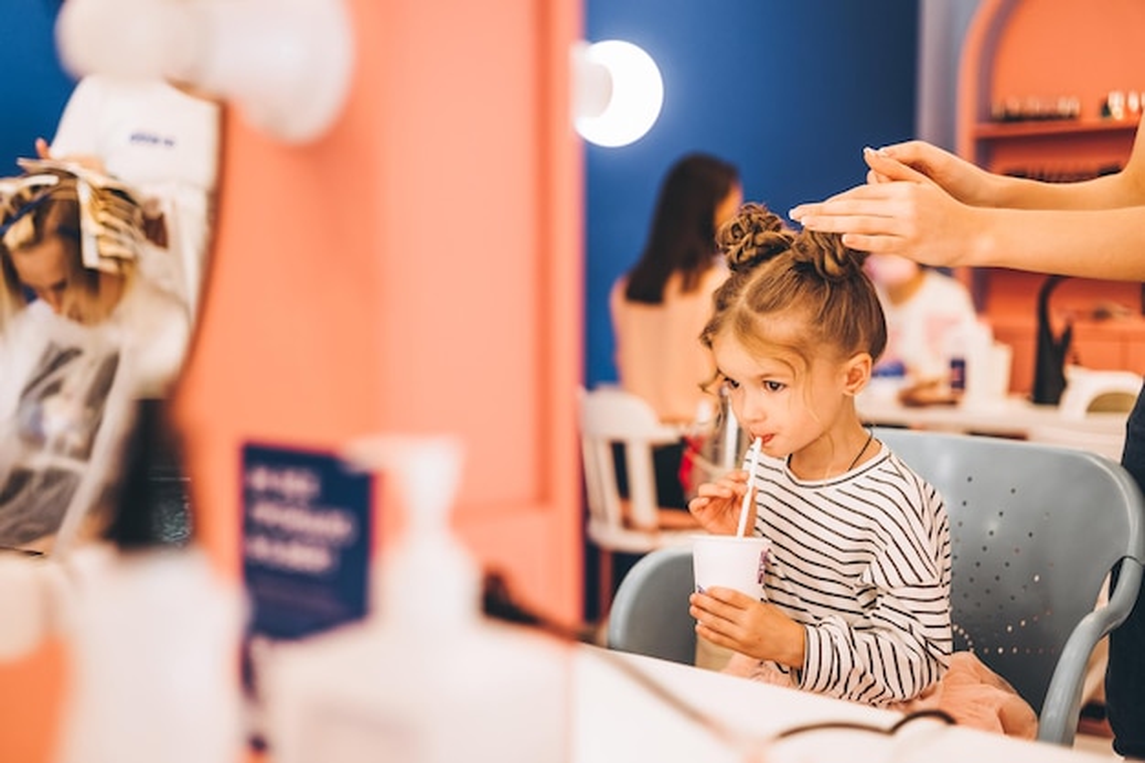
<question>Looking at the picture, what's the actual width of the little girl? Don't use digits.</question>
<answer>twenty-three centimetres</answer>
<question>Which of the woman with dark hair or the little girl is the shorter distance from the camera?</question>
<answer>the little girl</answer>
